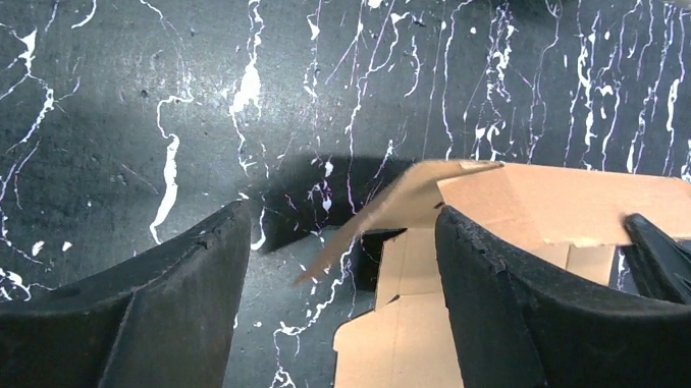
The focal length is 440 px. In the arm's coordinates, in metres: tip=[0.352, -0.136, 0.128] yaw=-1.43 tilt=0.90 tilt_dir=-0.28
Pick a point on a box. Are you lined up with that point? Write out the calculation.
Box: pixel (551, 208)
Spot straight below the gripper: (248, 175)
Gap right in the image ≈ 0.128 m
Gap up in the image ≈ -0.013 m
Image right, in the arm's axes = (cos(yaw), sin(yaw)) = (cos(-1.43), sin(-1.43)) = (0.140, -0.990)
Image up, in the arm's axes = (-sin(yaw), cos(yaw)) = (0.990, 0.140)
Move = gap right × image right + gap up × image up = 0.128 × (0.140, -0.990) + (-0.013) × (0.990, 0.140) = (0.005, -0.129) m
Target = tip + move = (0.352, -0.136) + (0.005, -0.129) = (0.357, -0.265) m
Length of the move = √(0.005² + (-0.129)²) = 0.129 m
Lined up (within 0.02 m)? 0.129 ≥ 0.02, so no
